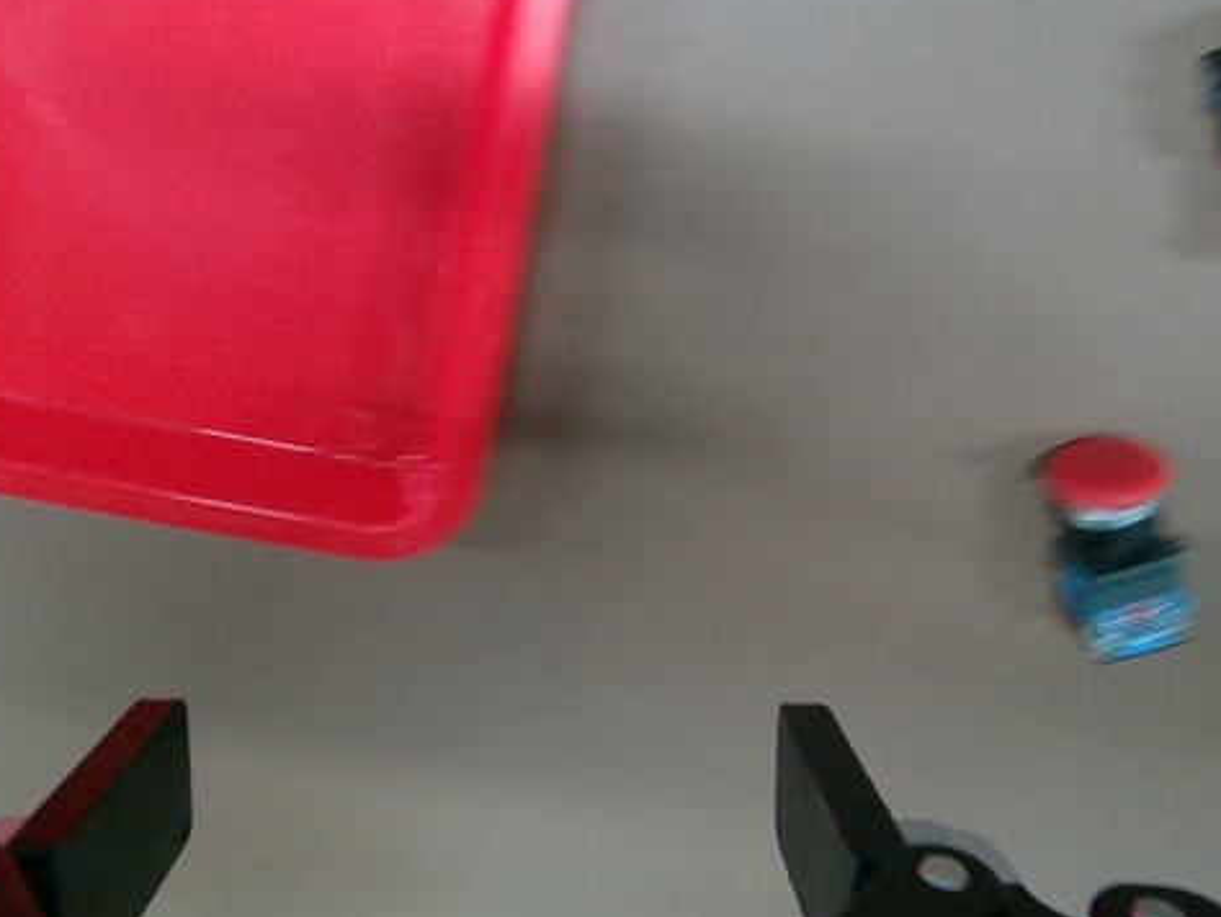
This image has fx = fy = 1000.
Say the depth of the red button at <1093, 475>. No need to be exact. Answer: 0.36 m
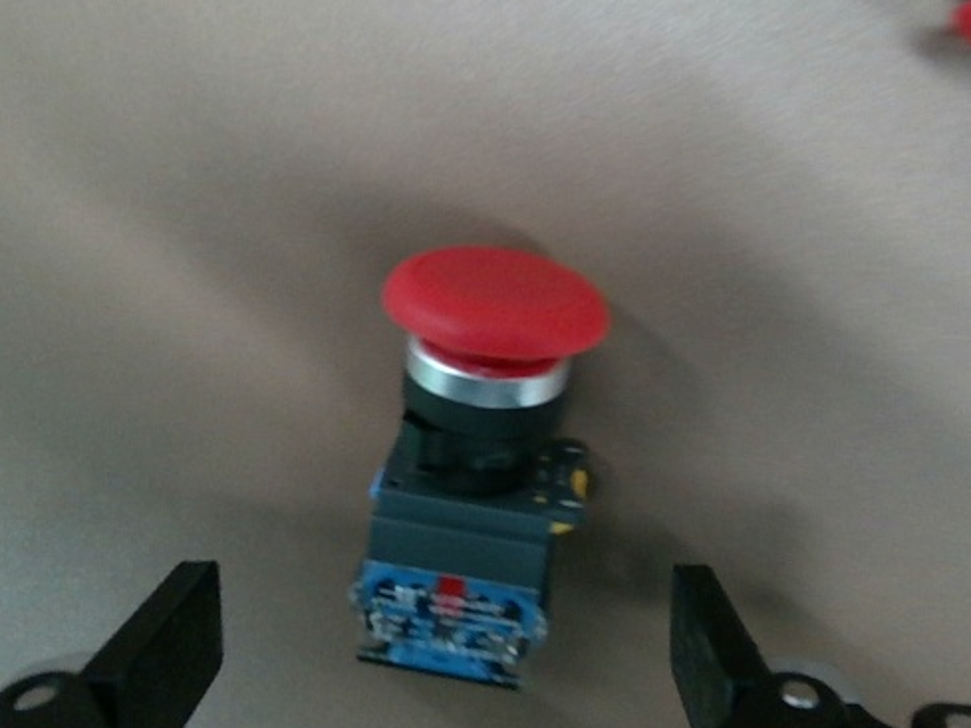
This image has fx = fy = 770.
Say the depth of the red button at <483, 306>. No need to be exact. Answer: 0.12 m
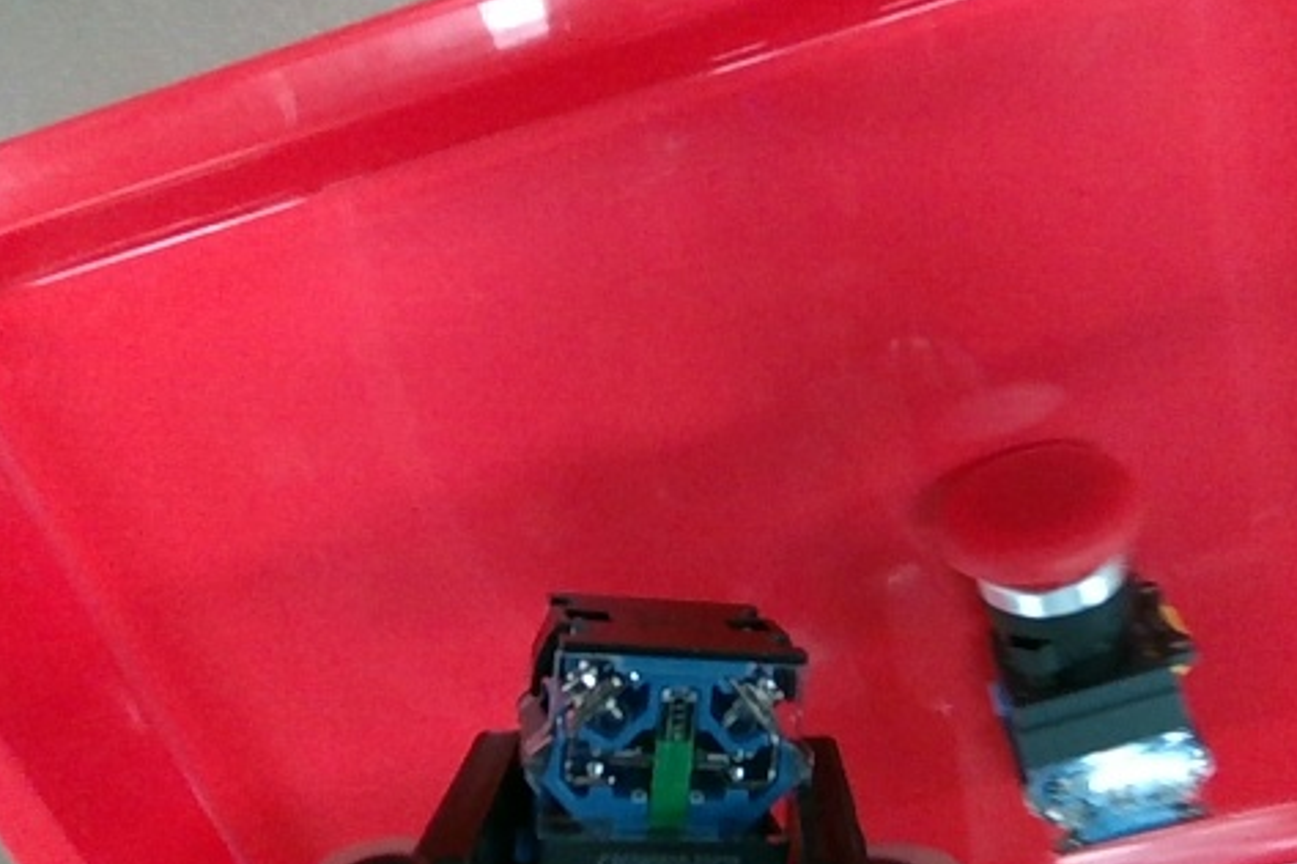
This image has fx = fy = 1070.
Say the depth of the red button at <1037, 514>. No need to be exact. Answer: 0.22 m
